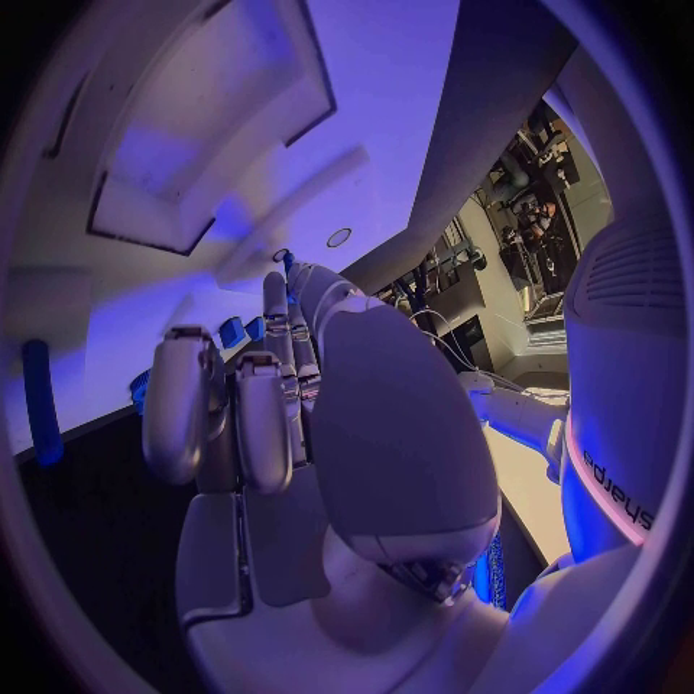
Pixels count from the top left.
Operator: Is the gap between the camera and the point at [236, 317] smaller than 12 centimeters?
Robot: no
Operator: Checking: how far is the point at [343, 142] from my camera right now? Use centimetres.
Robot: The point at [343, 142] appears at a camera distance of 7.1 centimeters.
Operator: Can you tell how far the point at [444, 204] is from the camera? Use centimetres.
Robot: From the lens, the point at [444, 204] is about 22.0 centimeters away.
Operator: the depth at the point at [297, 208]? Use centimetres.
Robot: The camera sees the point at [297, 208] at a depth of 9.5 centimeters.
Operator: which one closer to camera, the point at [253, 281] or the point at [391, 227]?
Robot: When the point at [253, 281] and the point at [391, 227] are compared by distance to the camera, the closer is the point at [253, 281].
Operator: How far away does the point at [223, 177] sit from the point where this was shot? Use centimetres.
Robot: Seen from the camera, the point at [223, 177] lies at a depth of 4.3 centimeters.
